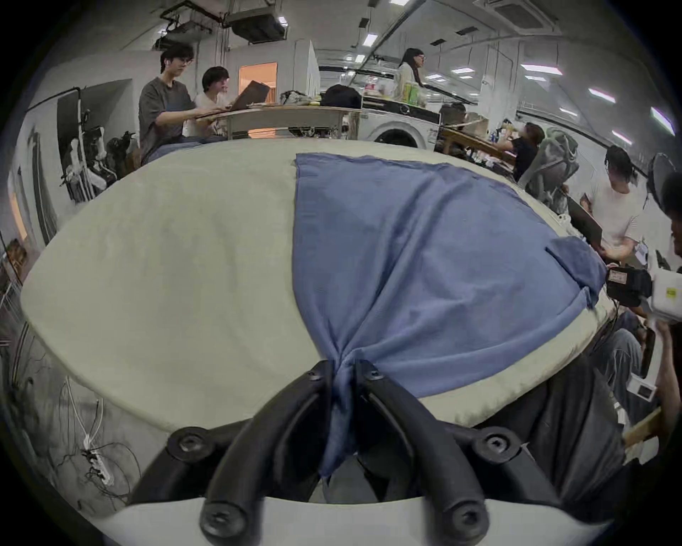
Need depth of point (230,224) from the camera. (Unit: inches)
7.7 in
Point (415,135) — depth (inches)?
45.8 in
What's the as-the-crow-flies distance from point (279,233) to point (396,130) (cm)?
142.3 cm
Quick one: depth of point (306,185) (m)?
0.267 m
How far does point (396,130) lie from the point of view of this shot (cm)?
114.9 cm
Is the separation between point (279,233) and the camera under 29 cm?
yes
